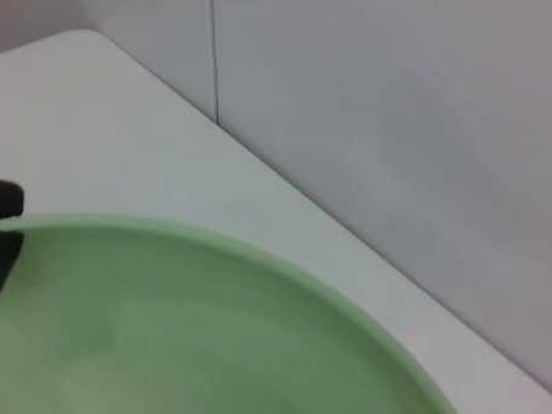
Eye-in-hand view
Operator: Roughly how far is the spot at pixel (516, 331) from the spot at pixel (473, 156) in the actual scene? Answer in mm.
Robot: I get 111mm.
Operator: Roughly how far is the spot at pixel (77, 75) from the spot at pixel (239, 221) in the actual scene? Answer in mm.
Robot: I get 242mm.
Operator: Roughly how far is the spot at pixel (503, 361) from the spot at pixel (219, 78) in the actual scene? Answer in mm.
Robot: I get 297mm.
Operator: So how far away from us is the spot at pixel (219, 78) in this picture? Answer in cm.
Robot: About 57.4cm from the camera.
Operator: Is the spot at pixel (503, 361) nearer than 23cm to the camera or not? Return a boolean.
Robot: False
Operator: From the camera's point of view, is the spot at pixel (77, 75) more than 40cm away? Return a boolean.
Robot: True
